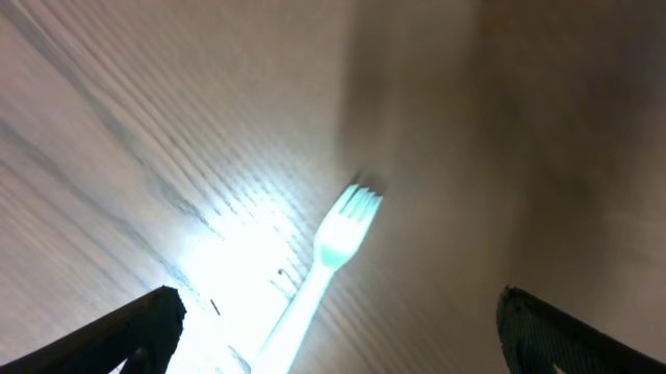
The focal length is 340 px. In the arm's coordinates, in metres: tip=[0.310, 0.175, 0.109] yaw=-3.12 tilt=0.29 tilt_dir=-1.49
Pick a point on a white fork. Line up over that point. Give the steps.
White fork: pixel (348, 219)
Spot straight below the gripper: (337, 210)
Error right in the picture ≈ 0.007 m
Error up in the picture ≈ -0.006 m
Picture right, in the arm's axes = (cos(yaw), sin(yaw)) = (cos(-3.12), sin(-3.12)) = (-1.000, -0.022)
Picture up, in the arm's axes = (-sin(yaw), cos(yaw)) = (0.022, -1.000)
Move = error right × picture right + error up × picture up = 0.007 × (-1.000, -0.022) + (-0.006) × (0.022, -1.000) = (-0.007, 0.006) m
New position = tip + move = (0.310, 0.175) + (-0.007, 0.006) = (0.303, 0.181) m
Length of the move = √((-0.007)² + 0.006²) = 0.009 m
Lined up to begin with (within 0.02 m)? 0.009 < 0.02, so yes
